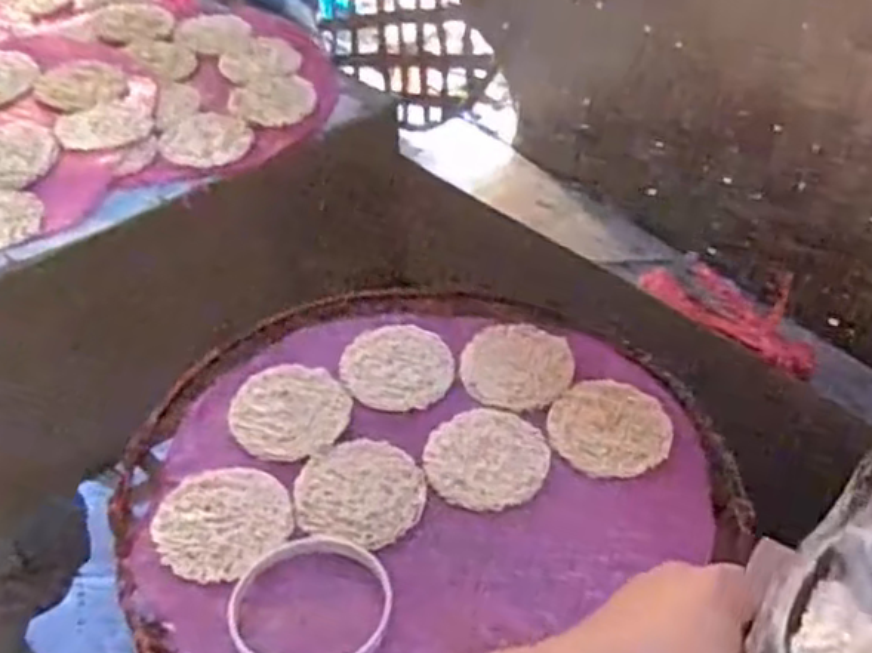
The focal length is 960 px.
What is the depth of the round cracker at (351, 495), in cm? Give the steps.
Edge pixels: (292, 495), (427, 495)
Real size ≈ 8.5 cm
Apparent size = 427 - 292 = 135 px
Distance = focal length × real size / apparent size = 960 × 8.5 / 135 = 60.4 cm
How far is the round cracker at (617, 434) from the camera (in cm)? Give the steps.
Edge pixels: (545, 430), (674, 430)
Real size ≈ 8.6 cm
Apparent size = 674 - 545 = 129 px
Distance = focal length × real size / apparent size = 960 × 8.6 / 129 = 64.0 cm
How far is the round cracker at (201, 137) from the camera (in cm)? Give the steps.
Edge pixels: (159, 140), (254, 140)
Real size ≈ 8.4 cm
Apparent size = 254 - 159 = 95 px
Distance = focal length × real size / apparent size = 960 × 8.4 / 95 = 84.9 cm
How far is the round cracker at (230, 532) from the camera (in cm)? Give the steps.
Edge pixels: (149, 525), (294, 525)
Real size ≈ 8.8 cm
Apparent size = 294 - 149 = 145 px
Distance = focal length × real size / apparent size = 960 × 8.8 / 145 = 58.3 cm
